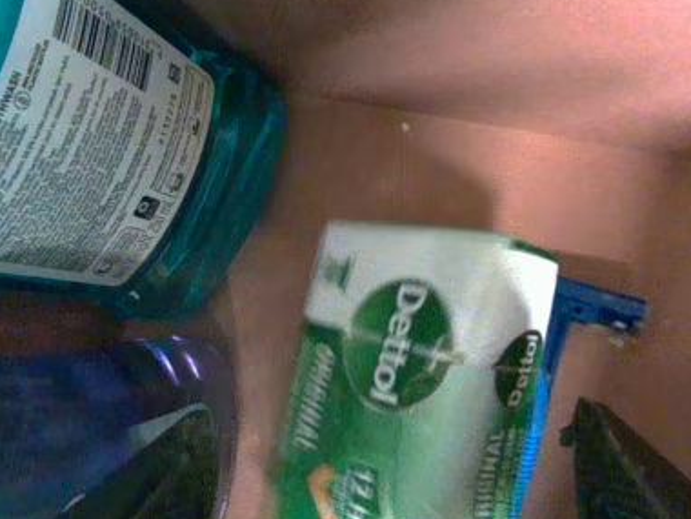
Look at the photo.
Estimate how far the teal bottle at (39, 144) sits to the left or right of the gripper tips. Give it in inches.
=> 2.4 in left, roughly.
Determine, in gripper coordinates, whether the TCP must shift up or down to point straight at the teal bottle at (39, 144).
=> It's up in the gripper's frame.
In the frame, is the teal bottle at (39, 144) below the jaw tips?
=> No.
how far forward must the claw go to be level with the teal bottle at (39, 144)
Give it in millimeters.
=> Close to 32 mm.
